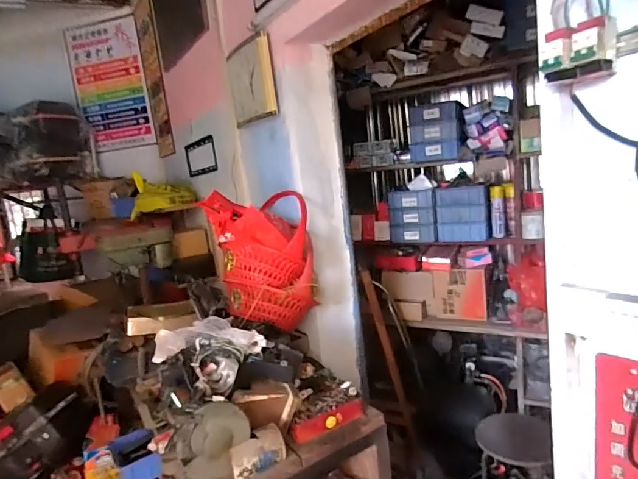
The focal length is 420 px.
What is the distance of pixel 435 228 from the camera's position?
7.251 feet

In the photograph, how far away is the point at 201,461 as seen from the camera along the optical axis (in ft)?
3.40

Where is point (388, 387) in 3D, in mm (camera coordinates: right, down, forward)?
(376, 800, 2267)

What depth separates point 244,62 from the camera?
1.80 metres

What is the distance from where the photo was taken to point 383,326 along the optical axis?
7.073ft

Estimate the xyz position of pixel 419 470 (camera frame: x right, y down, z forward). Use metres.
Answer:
(0.410, 0.940, 1.711)

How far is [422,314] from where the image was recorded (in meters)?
2.30

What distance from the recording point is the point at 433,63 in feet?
6.79

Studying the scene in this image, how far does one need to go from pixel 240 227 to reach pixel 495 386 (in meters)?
1.86

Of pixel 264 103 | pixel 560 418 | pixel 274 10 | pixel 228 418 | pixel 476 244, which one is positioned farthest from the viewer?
pixel 476 244

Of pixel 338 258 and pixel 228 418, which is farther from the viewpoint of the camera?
pixel 338 258

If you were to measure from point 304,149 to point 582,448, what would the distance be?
1233 mm

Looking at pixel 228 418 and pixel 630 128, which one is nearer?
pixel 630 128

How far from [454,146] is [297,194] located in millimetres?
918

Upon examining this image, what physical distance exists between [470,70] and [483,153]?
401mm

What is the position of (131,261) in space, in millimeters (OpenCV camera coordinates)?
(-1015, 117, 2272)

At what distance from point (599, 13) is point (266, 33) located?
1.19m

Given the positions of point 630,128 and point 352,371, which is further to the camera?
point 352,371

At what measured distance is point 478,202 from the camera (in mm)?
2094

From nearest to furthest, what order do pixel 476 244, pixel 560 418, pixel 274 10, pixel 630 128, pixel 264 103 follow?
1. pixel 630 128
2. pixel 560 418
3. pixel 274 10
4. pixel 264 103
5. pixel 476 244

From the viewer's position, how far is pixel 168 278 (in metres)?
2.54

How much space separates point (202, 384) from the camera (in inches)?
43.69

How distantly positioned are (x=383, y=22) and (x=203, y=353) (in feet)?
3.94
